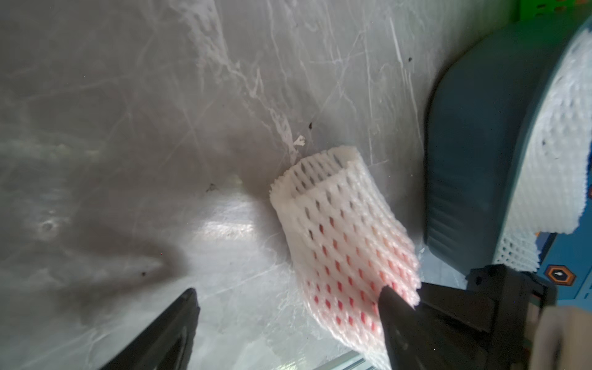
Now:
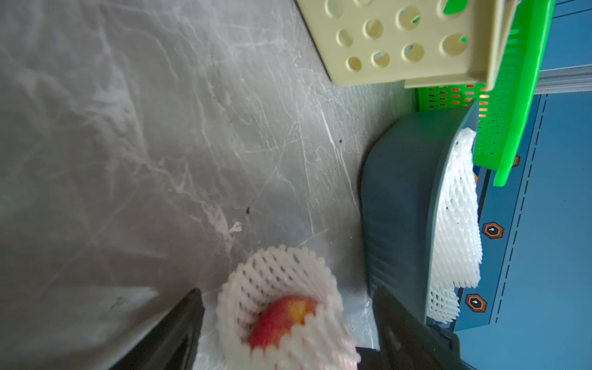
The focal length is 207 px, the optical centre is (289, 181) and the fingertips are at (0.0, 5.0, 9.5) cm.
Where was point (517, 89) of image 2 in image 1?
out of view
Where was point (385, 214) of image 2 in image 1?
[458, 146]
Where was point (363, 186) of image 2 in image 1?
[432, 117]
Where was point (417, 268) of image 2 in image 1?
[493, 206]
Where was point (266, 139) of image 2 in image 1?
[330, 49]
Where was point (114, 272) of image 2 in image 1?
[207, 160]
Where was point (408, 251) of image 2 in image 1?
[482, 187]
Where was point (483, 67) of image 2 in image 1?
out of view
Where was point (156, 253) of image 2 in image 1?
[237, 151]
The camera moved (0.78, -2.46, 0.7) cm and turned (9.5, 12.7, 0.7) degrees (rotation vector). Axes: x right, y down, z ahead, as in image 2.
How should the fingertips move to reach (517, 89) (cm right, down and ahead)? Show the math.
Same point in image 1: out of view, so can't triangulate
Depth ≈ 17.9 cm
Right of the camera ≈ 19.8 cm
Down from the camera ≈ -7.5 cm
From the fingertips = (right, down, depth) - fingertips = (19.8, -7.5, 17.9) - (0.0, 5.0, 9.5) = (19.8, -12.5, 8.4) cm
Between the fingers? no
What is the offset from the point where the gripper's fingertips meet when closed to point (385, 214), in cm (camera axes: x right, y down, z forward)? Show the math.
Same point in image 1: (458, 146)
Lens distortion: small, but non-square pixels can throw off triangulation
Depth ≈ 17.8 cm
Right of the camera ≈ 8.3 cm
Down from the camera ≈ 2.6 cm
From the fingertips = (right, down, depth) - fingertips = (8.3, 2.6, 17.8) - (0.0, 5.0, 9.5) = (8.3, -2.4, 8.3) cm
Between the fingers? no
